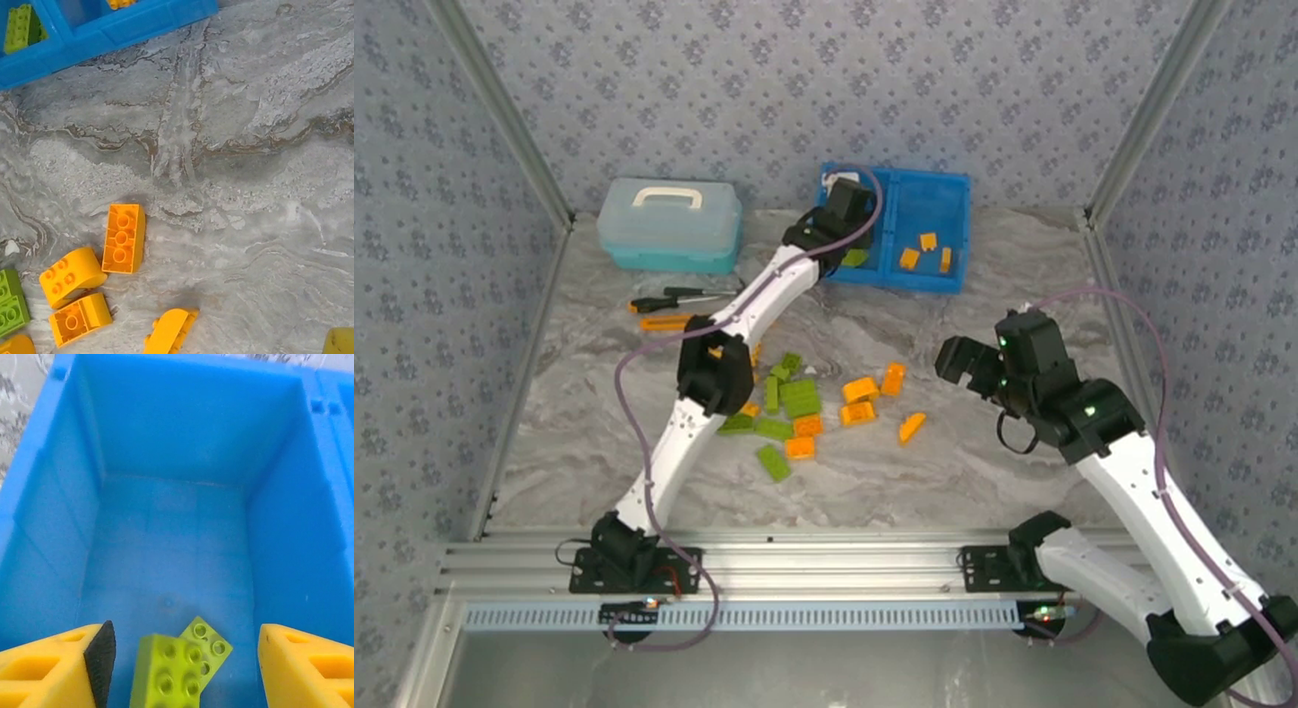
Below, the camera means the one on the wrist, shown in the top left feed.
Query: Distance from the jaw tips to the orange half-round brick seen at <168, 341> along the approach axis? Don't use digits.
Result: fourteen centimetres
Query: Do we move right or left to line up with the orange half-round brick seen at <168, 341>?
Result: right
